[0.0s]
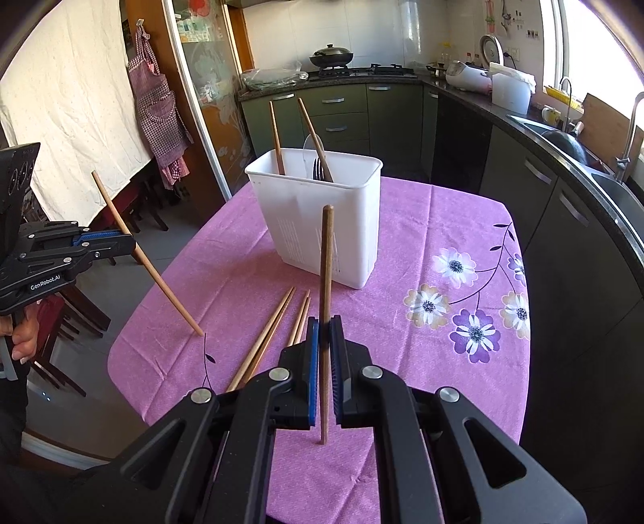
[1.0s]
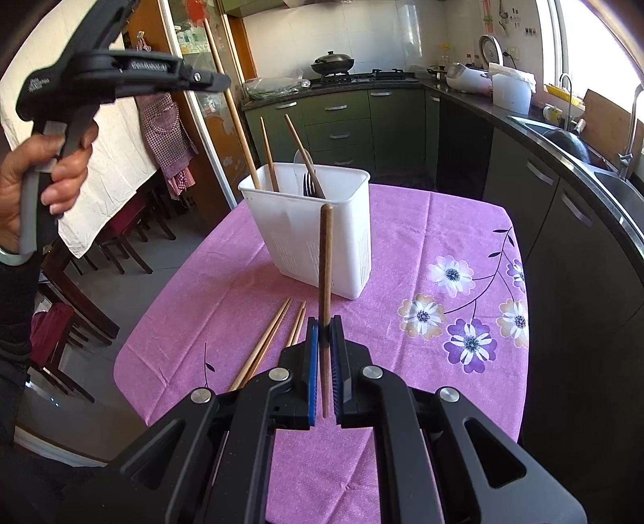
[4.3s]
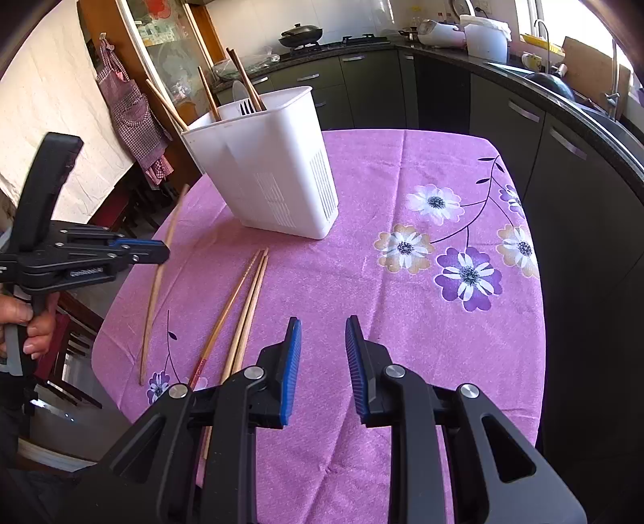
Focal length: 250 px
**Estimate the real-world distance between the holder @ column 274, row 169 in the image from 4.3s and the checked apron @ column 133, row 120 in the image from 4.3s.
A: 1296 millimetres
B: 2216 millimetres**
A

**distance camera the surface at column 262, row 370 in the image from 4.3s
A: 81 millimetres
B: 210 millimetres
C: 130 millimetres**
A

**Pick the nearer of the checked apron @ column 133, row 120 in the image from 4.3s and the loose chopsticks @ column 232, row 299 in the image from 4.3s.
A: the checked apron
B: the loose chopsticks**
B

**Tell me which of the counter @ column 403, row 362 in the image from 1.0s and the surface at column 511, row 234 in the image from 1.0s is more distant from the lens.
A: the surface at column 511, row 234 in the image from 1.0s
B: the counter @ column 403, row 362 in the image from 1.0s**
A

